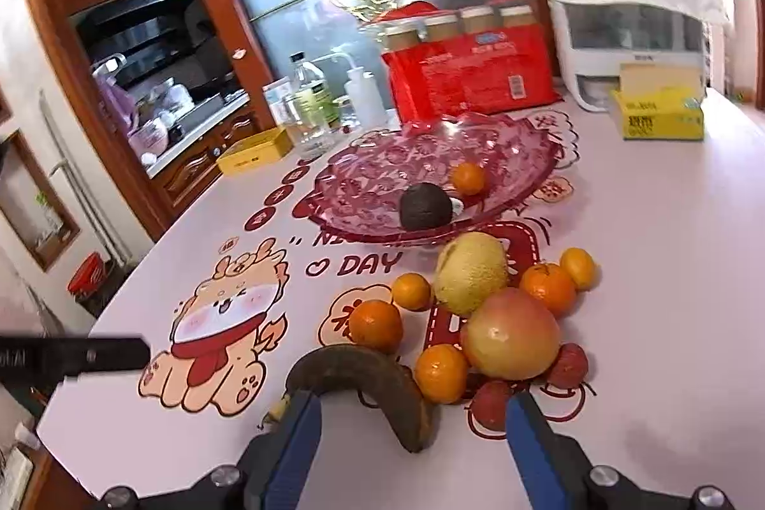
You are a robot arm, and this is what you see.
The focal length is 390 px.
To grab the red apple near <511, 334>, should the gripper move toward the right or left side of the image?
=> right
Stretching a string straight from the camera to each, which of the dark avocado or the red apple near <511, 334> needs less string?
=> the red apple
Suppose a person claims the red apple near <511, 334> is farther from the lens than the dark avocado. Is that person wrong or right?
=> wrong
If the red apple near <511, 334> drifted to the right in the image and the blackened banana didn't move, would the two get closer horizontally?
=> no
